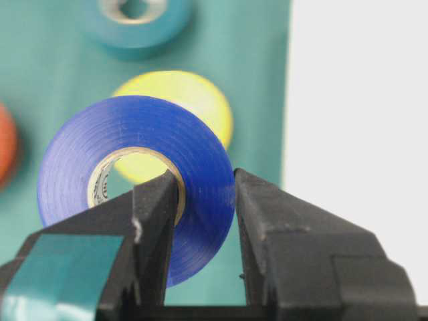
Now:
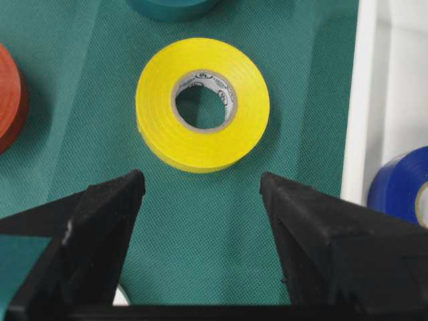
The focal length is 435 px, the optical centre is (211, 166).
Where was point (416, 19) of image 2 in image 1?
[353, 26]
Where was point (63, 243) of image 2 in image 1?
on the gripper
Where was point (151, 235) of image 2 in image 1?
hidden
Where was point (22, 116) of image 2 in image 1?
[12, 158]
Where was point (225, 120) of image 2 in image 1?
hidden
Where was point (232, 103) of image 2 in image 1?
hidden
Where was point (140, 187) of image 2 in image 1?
on the gripper
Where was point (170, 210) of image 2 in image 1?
hidden
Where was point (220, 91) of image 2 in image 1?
hidden
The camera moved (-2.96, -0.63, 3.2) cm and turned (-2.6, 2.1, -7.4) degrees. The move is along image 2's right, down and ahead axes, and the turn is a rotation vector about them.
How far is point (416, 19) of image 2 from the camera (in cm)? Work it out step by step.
Match in image 1: (353, 26)
Lens distortion: small
With the camera's turn undone = (353, 26) rotated by (2.6, -2.1, 7.4) degrees = (356, 24)
Shift in x = 356 - 416 = -60 px
Pixels from centre = 356 - 211 = 145 px
Depth = (focal length · move right - pixels from centre · move ahead) / shift = (435 · (-2.96) - 145 · 3.2) / (-60) = (-1287.6 - 464) / (-60) = -1751.6 / (-60) = 29.2 cm
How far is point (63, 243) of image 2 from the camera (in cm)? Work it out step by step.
Match in image 1: it moves with the camera, so can't triangulate
Depth ≈ 8.8 cm
